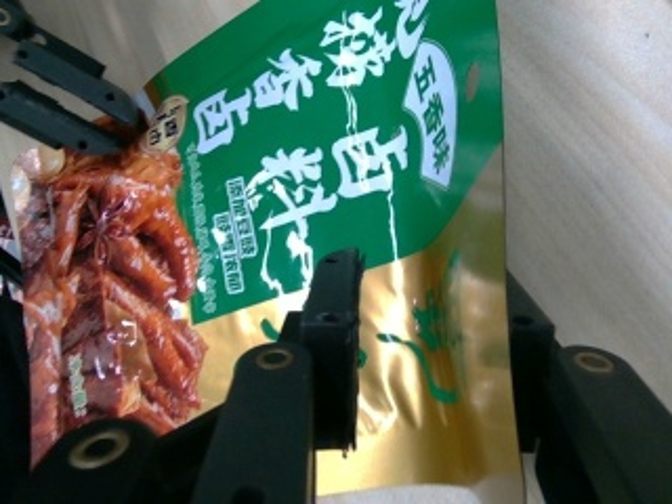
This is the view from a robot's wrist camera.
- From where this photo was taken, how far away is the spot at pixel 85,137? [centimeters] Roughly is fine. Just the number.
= 17
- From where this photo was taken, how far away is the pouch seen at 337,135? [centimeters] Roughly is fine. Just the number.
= 14
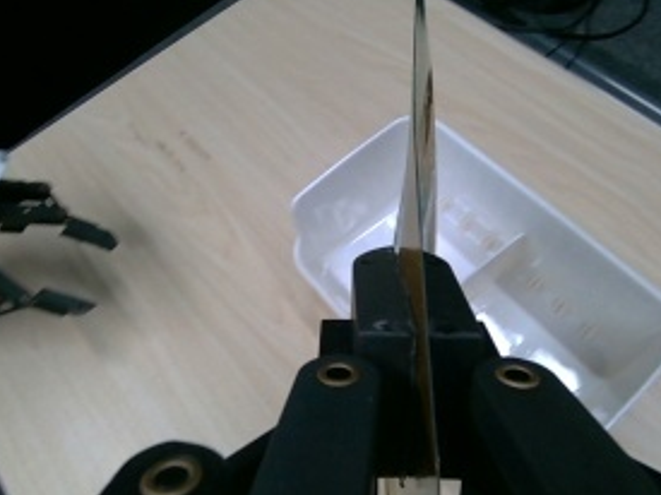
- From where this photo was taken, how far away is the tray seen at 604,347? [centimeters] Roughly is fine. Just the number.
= 36
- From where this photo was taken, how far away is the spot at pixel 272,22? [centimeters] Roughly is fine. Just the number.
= 59
